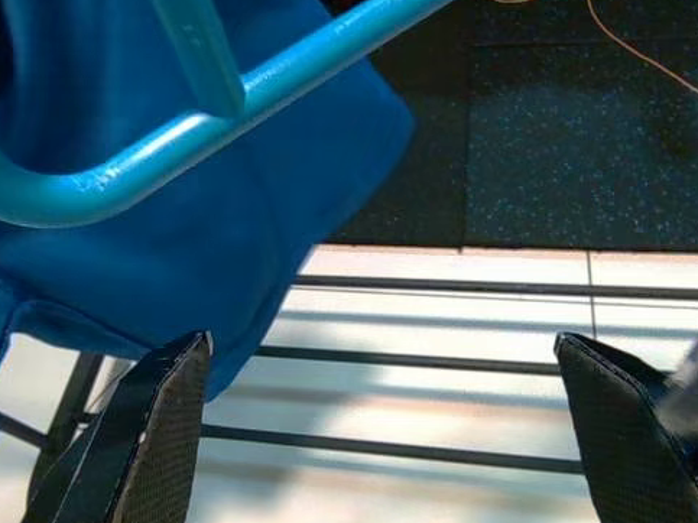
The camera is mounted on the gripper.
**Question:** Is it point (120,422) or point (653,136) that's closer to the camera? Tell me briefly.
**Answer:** Point (120,422).

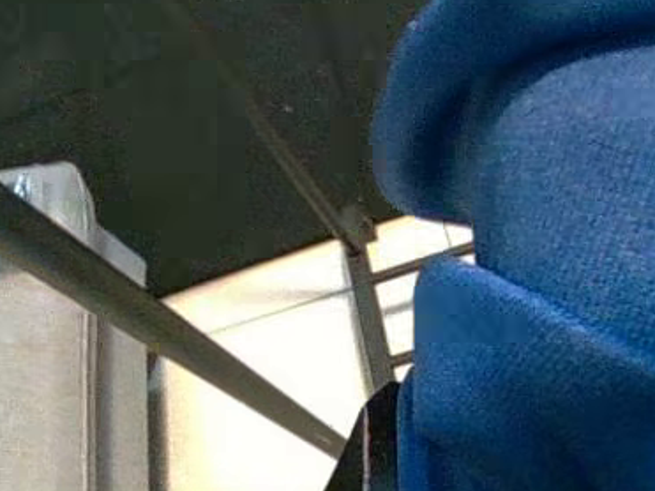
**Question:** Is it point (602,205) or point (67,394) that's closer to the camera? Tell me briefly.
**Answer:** Point (602,205).

